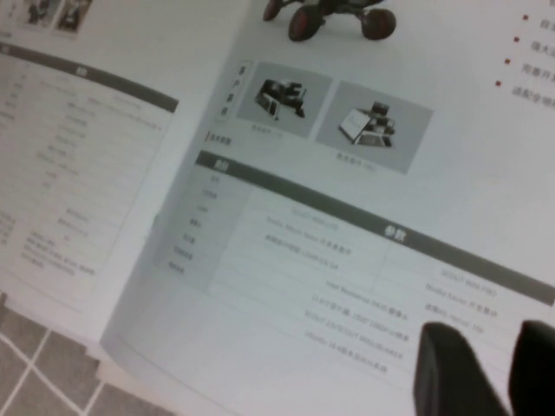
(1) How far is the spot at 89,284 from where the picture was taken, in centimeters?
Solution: 28 centimeters.
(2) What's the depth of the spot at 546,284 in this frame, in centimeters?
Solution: 21 centimeters.
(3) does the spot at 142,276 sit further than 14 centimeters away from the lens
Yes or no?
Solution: Yes.
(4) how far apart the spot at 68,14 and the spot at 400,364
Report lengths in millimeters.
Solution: 277 millimeters.
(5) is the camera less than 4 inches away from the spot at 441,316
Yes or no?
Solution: No.
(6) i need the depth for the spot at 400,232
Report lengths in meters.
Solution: 0.22 meters.
